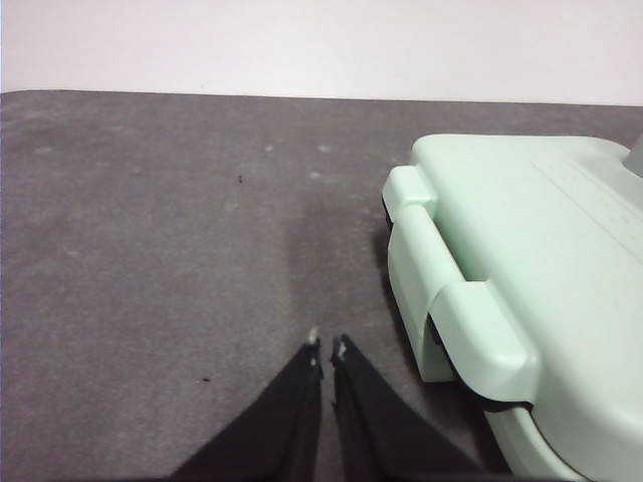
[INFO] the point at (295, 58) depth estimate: 65 cm.
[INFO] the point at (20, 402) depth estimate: 23 cm.
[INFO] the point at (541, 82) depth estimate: 72 cm.
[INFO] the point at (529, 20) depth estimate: 66 cm.
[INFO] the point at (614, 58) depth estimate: 71 cm.
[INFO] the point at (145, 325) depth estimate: 28 cm.
